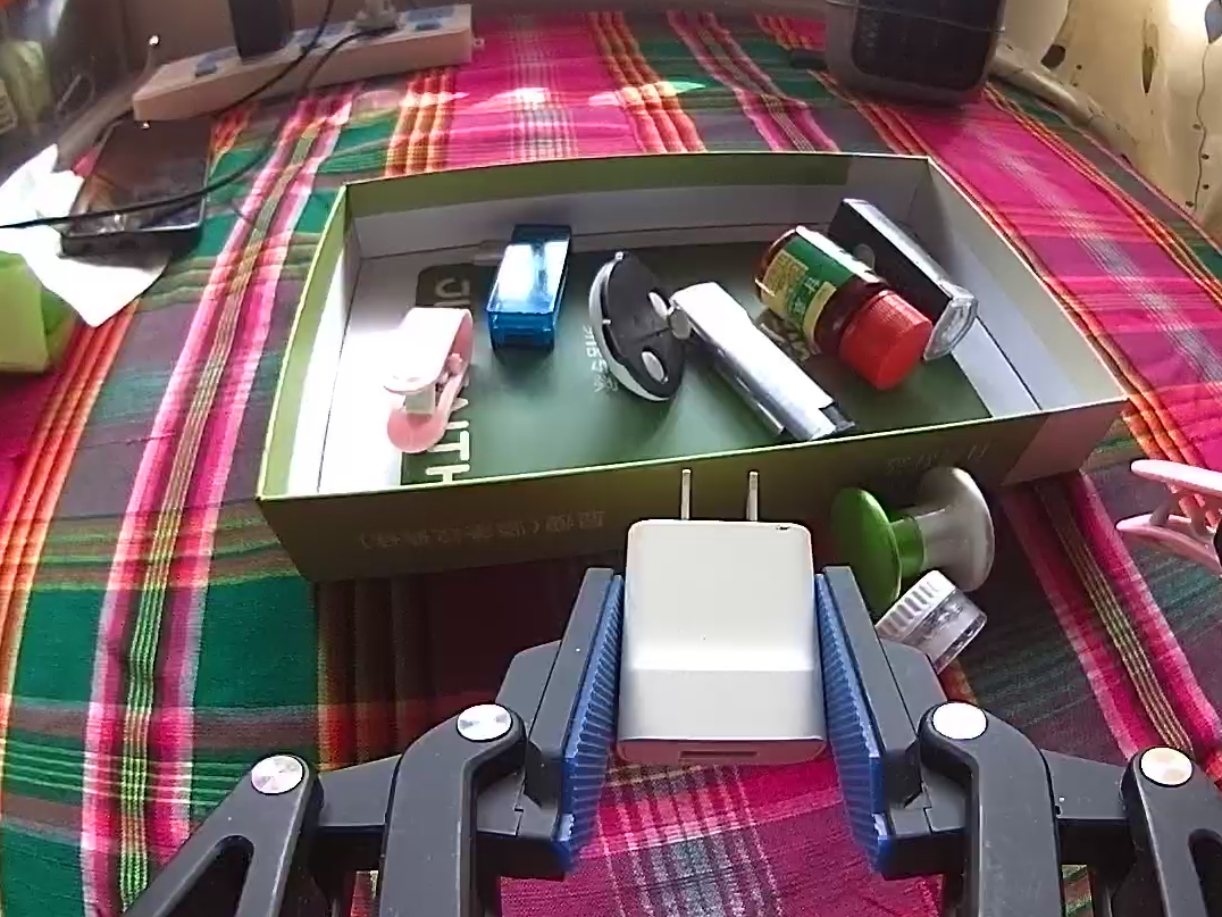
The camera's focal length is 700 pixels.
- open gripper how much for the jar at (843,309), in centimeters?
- around 3.1 centimeters
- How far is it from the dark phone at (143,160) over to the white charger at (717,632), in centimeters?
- around 38.6 centimeters
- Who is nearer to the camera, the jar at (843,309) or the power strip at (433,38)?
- the jar
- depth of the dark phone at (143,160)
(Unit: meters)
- around 0.267 meters
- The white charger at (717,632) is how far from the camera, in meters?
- around 0.105 meters
